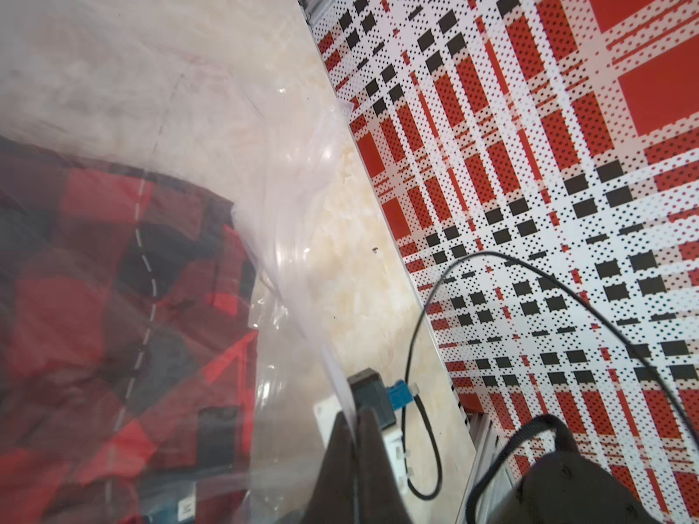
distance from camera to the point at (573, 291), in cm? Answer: 40.7 cm or so.
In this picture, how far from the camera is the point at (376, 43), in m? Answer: Approximately 0.461 m.
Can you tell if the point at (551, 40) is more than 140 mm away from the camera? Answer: Yes.
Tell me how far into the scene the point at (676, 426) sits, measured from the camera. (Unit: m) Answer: It's roughly 0.383 m from the lens.
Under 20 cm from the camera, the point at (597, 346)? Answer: No.
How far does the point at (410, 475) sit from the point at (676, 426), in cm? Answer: Roughly 36.4 cm.
